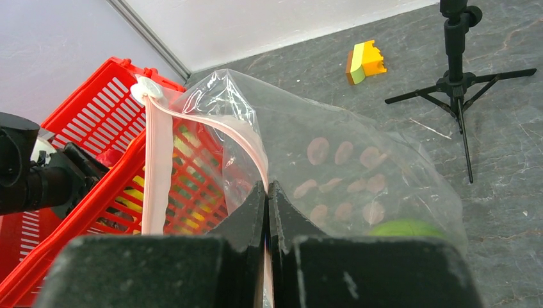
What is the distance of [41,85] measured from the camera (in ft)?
2.221

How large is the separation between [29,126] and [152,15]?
662 millimetres

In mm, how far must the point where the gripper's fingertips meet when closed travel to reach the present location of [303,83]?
505

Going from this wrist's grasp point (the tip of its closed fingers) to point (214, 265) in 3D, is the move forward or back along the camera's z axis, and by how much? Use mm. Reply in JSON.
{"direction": "back", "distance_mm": 117}

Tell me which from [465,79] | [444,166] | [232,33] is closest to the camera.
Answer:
[465,79]

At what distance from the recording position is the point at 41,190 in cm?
35.0

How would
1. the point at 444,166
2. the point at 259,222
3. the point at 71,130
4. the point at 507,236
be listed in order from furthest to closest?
the point at 71,130 → the point at 444,166 → the point at 507,236 → the point at 259,222

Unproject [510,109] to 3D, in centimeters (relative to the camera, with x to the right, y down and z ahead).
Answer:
(31.6, -6.0, 36.2)

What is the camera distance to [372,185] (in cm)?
36.4

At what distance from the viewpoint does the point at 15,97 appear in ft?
2.088

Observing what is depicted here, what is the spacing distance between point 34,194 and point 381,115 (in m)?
0.507

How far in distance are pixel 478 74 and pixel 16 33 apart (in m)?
0.947

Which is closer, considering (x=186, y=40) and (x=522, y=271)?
(x=522, y=271)

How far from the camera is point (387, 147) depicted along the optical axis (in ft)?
1.348

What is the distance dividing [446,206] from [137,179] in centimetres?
37.0

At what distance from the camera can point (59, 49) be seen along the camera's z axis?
70.9 centimetres

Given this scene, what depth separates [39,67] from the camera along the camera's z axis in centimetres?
67.4

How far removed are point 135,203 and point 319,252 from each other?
33.6cm

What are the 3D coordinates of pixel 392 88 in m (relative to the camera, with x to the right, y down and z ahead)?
(0.213, -0.116, 0.481)

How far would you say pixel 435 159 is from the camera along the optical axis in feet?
1.228

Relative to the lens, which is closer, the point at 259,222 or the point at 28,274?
the point at 259,222

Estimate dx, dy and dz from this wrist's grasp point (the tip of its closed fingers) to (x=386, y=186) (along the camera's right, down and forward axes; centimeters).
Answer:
(15.4, 2.4, 21.3)

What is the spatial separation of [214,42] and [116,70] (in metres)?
0.328

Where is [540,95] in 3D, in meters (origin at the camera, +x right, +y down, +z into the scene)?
(0.347, -0.077, 0.354)

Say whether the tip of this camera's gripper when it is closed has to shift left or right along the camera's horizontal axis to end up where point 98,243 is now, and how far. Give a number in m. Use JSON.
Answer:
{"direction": "left", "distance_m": 0.020}

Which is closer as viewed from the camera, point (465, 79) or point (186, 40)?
point (465, 79)

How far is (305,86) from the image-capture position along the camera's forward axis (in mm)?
605
